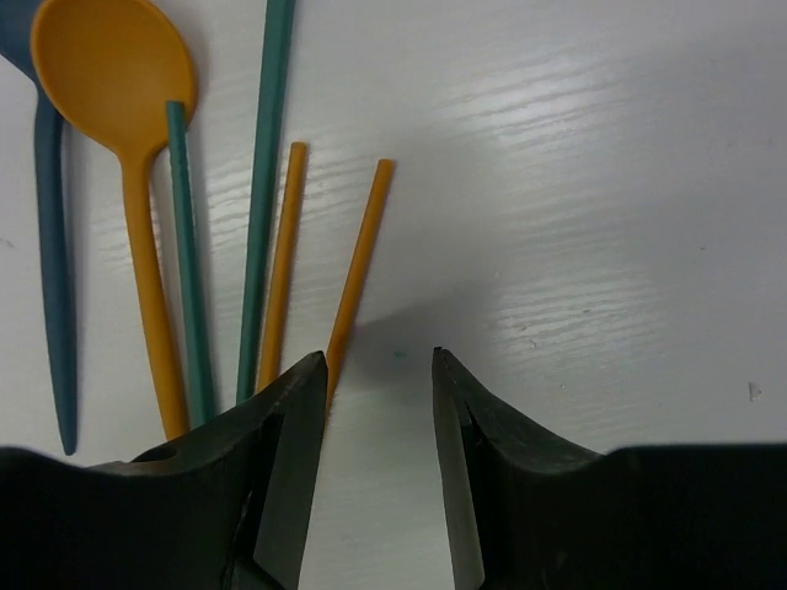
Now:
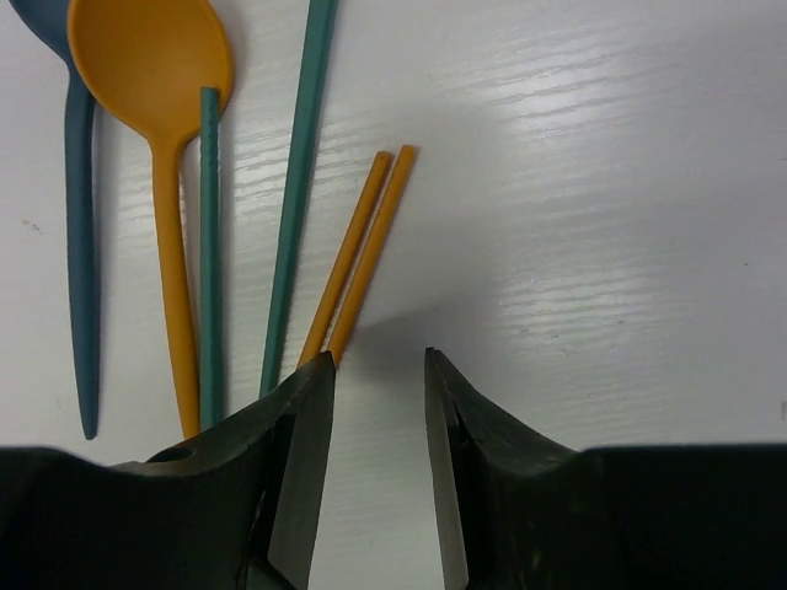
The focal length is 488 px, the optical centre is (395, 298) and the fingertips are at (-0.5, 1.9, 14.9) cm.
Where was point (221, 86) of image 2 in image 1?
[186, 99]
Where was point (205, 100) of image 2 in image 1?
[171, 112]
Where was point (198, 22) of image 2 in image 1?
[158, 38]
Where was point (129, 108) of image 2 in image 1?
[95, 123]
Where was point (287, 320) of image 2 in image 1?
[262, 323]
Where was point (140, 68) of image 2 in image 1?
[105, 84]
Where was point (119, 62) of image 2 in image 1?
[84, 79]
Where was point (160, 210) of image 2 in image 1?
[132, 220]
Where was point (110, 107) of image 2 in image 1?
[75, 122]
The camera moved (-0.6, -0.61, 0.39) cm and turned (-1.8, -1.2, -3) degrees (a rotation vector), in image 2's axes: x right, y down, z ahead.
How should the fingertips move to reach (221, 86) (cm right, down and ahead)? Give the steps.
Match in image 1: (186, 99)
Lens distortion: small
Corrected for the turn = (186, 99) rotated by (1.8, 1.2, 3) degrees = (206, 72)
Shift in x = 206 − 221 = -15 px
Pixels from centre = 206 − 395 = -189 px
Depth = (focal length × move right − pixels from centre × move ahead) ÷ shift = (488 × (-0.6) − (-189) × 0.39) ÷ (-15) = (-292.8 − (-73.71)) ÷ (-15) = -219.09 ÷ (-15) = 14.6 cm
Right of the camera = (x − centre x) × depth ÷ focal length = (221 − 395) × 14.6 ÷ 488 = -5.2 cm
Down from the camera = (y − centre y) × depth ÷ focal length = (86 − 298) × 14.6 ÷ 488 = -6.3 cm
From the fingertips = (right, down, depth) − fingertips = (-5.2, -6.3, 14.6) − (-0.5, 1.9, 14.9) = (-4.7, -8.2, -0.3) cm
Between the fingers? no
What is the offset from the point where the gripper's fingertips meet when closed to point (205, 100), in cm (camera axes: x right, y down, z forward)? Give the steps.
Match in image 1: (171, 112)
Lens distortion: small
Corrected for the turn = (171, 112) rotated by (1.8, 1.2, 3) degrees = (191, 85)
Shift in y = 85 − 100 = -15 px
Pixels from centre = 85 − 298 = -213 px
Depth = (focal length × move down − pixels from centre × move ahead) ÷ shift = (488 × (-0.61) − (-213) × 0.39) ÷ (-15) = (-297.68 − (-83.07)) ÷ (-15) = -214.61 ÷ (-15) = 14.3 cm
Right of the camera = (x − centre x) × depth ÷ focal length = (205 − 395) × 14.3 ÷ 488 = -5.6 cm
Down from the camera = (y − centre y) × depth ÷ focal length = (100 − 298) × 14.3 ÷ 488 = -5.8 cm
From the fingertips = (right, down, depth) − fingertips = (-5.6, -5.8, 14.3) − (-0.5, 1.9, 14.9) = (-5.1, -7.7, -0.6) cm
Between the fingers? no
